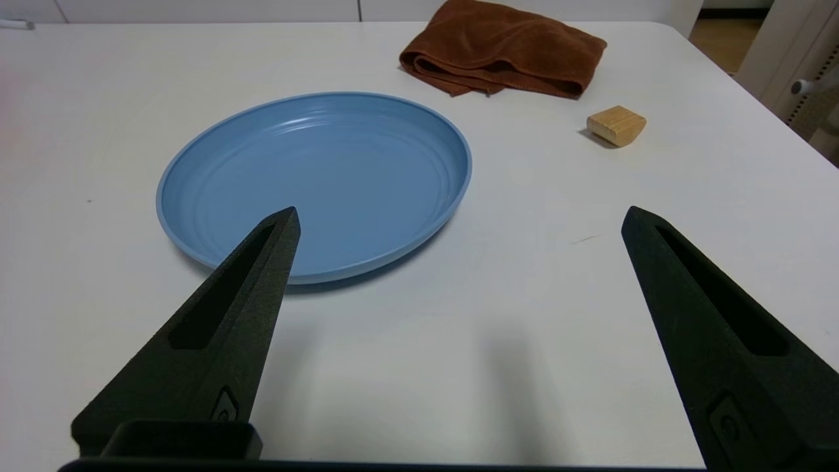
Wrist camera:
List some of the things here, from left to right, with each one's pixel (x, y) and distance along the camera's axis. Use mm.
1. blue plate: [369, 178]; 304 mm
2. brown cloth: [467, 46]; 435 mm
3. wooden block: [618, 125]; 327 mm

